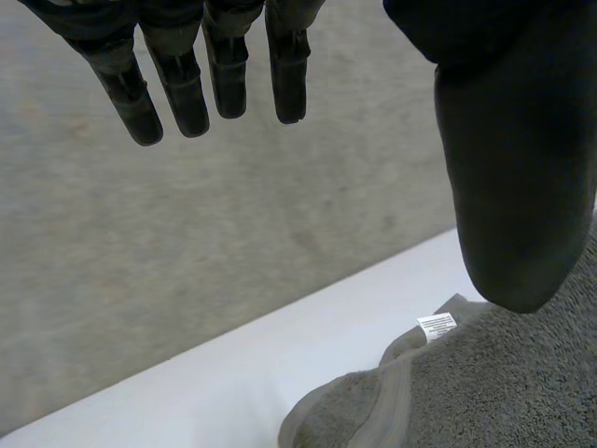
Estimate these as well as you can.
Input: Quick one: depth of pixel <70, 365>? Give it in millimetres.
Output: Approx. 585 mm.
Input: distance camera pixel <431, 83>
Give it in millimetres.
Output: Approx. 746 mm.
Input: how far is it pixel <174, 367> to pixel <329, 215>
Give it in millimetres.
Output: Approx. 380 mm.
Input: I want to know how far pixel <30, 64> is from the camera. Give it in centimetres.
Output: Approx. 52.2 cm.
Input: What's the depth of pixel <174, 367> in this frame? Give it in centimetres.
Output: Approx. 59.9 cm.
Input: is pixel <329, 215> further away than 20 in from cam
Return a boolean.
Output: True
